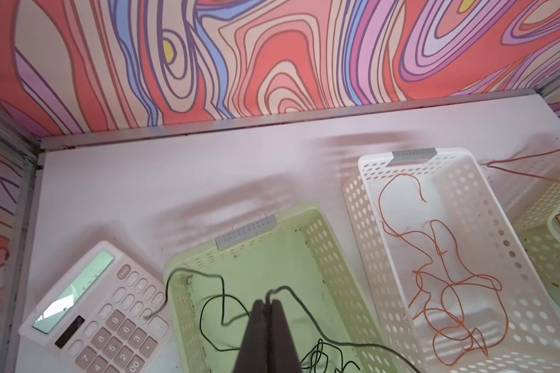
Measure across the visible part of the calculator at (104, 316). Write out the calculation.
Physical span ≈ 14.5 cm
Edge pixels: (56, 282), (157, 355)
Apparent span = sqrt((157 - 56)^2 + (355 - 282)^2) = 125 px
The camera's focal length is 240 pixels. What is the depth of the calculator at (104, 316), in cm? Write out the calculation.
Depth = focal length * physical span / apparent span = 240 * 14.5 / 125 = 27.8 cm
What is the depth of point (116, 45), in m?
0.323
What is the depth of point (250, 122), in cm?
49.0
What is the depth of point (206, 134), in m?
0.453
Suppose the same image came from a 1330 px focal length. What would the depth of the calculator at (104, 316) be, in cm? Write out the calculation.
Depth = focal length * physical span / apparent span = 1330 * 14.5 / 125 = 154.3 cm
